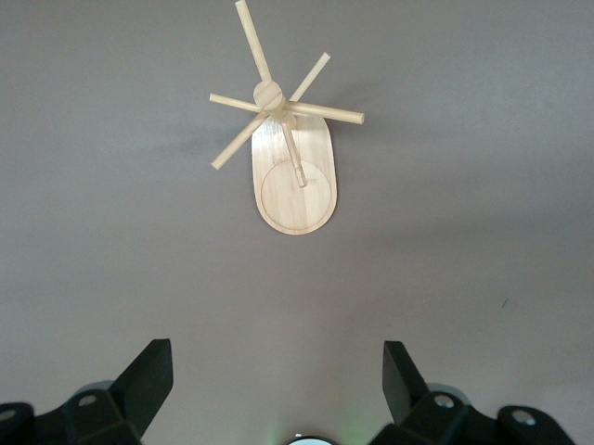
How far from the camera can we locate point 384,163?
60.4cm

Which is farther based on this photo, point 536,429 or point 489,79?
point 489,79

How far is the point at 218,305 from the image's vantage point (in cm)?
66.3

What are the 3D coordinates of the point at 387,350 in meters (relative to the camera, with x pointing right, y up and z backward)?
(0.035, -0.050, -0.143)

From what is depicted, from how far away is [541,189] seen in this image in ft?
1.984

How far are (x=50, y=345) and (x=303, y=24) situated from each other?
2.443ft

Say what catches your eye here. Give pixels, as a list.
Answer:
- rack (293, 180)

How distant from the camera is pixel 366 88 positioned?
58.0 centimetres

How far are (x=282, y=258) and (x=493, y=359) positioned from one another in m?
0.439

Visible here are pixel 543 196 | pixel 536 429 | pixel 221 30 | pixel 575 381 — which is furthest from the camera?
pixel 575 381

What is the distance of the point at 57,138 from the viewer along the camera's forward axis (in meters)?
0.609

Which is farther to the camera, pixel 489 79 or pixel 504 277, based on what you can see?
pixel 504 277

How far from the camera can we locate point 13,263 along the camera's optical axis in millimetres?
656

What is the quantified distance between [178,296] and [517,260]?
61.2cm

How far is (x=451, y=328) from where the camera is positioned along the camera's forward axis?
659mm

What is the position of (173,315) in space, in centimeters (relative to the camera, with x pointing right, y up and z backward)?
(-23.7, -16.7, -67.0)

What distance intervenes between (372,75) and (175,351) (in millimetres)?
608

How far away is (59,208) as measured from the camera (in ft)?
2.078
